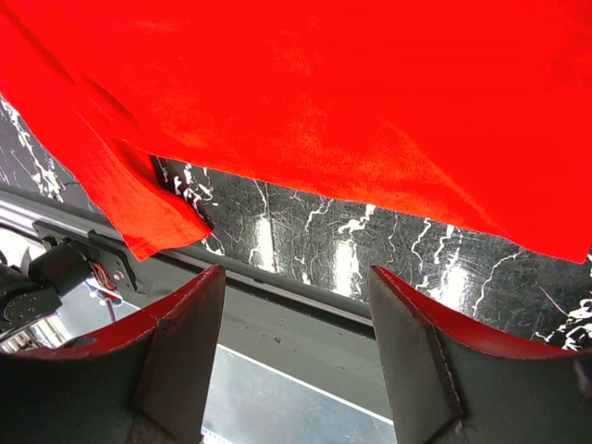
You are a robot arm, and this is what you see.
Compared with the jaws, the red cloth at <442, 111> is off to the right.
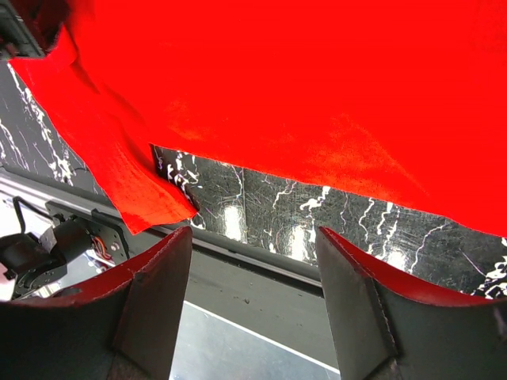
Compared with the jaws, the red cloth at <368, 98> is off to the right.
